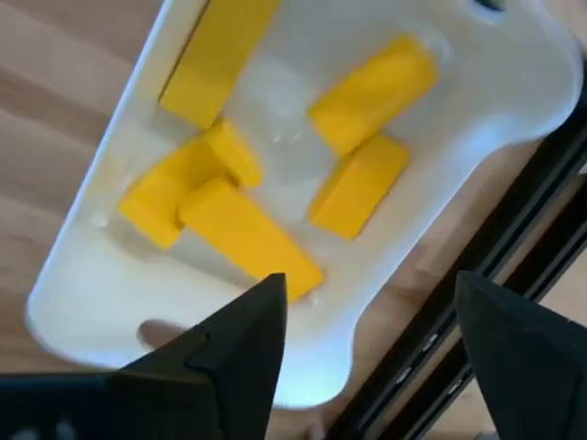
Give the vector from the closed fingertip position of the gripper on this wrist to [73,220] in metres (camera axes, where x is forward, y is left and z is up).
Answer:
(0.032, 0.095, 0.019)

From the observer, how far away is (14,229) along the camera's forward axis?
0.219 m

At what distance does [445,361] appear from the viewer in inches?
12.41

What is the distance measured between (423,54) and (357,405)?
269 millimetres

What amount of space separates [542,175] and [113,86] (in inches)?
9.73

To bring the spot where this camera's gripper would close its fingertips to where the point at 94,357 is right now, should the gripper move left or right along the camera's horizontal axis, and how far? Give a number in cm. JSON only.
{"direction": "left", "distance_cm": 10.0}

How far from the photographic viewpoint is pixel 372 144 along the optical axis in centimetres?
21.3

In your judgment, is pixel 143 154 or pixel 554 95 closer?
pixel 554 95

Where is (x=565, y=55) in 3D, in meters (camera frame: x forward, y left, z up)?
(0.132, -0.098, 0.059)

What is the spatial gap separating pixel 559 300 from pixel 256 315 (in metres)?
0.334

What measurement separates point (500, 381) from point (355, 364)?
0.810 feet

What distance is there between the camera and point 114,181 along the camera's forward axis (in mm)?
215

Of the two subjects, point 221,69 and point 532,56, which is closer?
point 532,56

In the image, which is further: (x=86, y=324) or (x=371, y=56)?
(x=371, y=56)

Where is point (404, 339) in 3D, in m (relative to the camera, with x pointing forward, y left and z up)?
(0.297, -0.086, -0.092)

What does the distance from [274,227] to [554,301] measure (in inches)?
10.15

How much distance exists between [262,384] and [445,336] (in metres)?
0.236

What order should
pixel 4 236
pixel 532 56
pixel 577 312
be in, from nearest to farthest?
pixel 532 56, pixel 4 236, pixel 577 312

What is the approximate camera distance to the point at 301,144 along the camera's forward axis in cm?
21.7

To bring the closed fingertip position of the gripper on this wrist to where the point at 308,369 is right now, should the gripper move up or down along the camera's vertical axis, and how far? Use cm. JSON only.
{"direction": "down", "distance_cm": 6.0}

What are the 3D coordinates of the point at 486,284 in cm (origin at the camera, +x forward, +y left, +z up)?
(9.2, -4.7, -1.6)

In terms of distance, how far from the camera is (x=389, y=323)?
0.967 feet

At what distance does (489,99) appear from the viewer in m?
0.185

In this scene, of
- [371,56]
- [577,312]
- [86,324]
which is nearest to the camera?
[86,324]

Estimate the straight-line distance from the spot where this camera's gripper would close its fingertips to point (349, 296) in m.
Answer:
0.132

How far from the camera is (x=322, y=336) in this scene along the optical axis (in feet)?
0.745

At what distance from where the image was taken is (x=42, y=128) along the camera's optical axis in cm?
19.9
